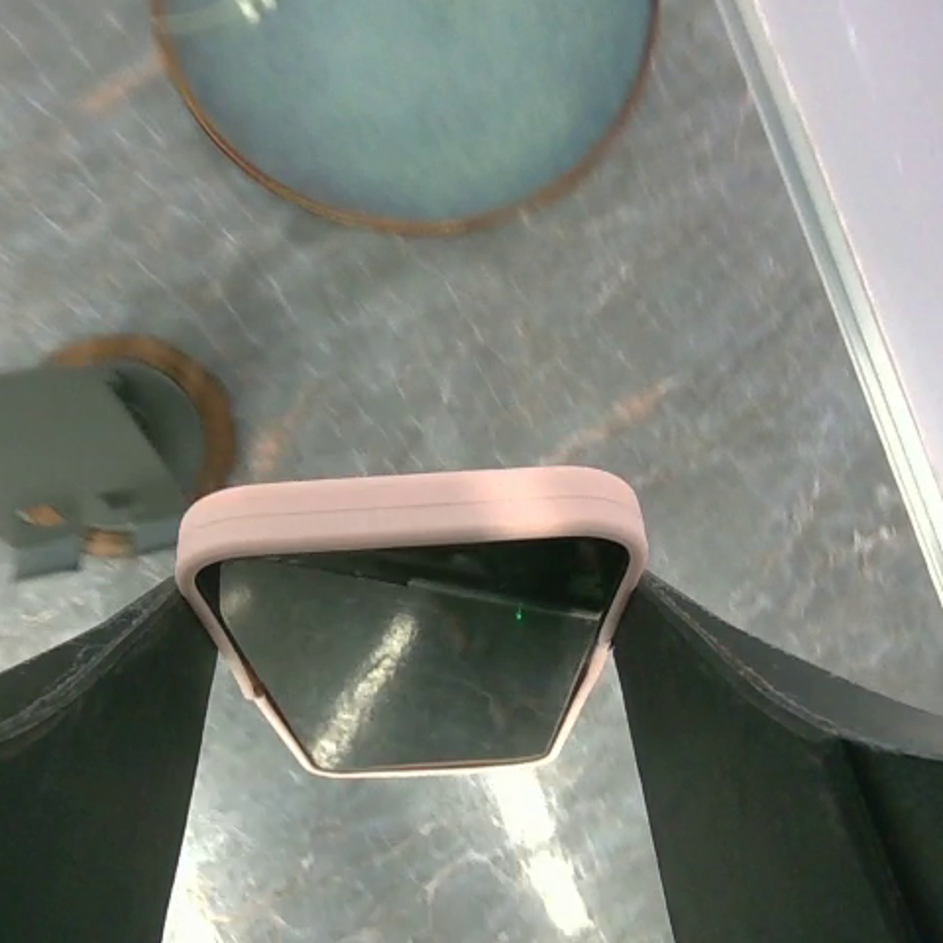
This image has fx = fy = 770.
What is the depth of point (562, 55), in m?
0.34
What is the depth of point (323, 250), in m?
0.34
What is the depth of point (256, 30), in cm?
32.7
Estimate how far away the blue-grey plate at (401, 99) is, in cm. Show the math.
Real size ≈ 17.9 cm
Edge pixels: (195, 116), (627, 116)
Size in the image = 627 - 195 = 432 px
Depth = focal length * real size / size in the image = 770 * 17.9 / 432 = 31.9 cm
